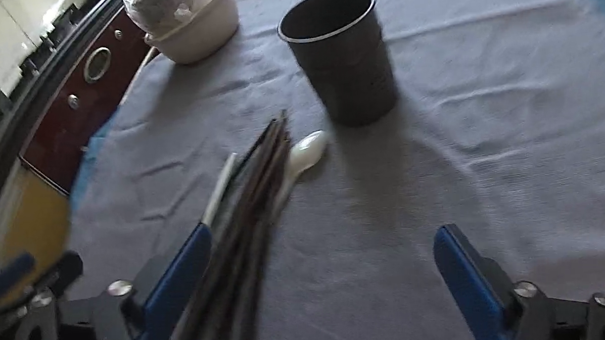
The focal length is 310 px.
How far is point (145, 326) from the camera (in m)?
0.063
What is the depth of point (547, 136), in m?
0.199
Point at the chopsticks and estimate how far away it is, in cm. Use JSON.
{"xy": [239, 236], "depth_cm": 25.3}
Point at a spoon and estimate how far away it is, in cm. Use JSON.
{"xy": [307, 153], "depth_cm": 27.2}
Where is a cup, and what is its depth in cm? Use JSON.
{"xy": [345, 54], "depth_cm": 21.8}
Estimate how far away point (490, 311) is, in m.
0.064
